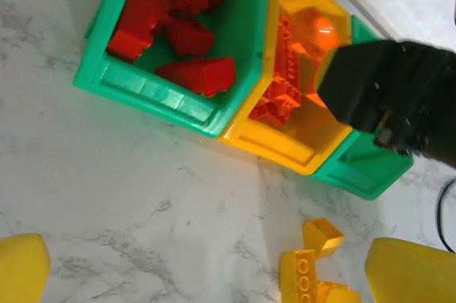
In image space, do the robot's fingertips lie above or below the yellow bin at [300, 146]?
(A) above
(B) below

B

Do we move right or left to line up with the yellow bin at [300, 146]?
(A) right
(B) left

A

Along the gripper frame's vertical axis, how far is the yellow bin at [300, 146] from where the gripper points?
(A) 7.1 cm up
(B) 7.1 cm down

B

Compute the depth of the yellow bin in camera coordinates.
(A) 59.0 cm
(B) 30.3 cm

B

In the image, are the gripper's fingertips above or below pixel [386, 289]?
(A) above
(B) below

A

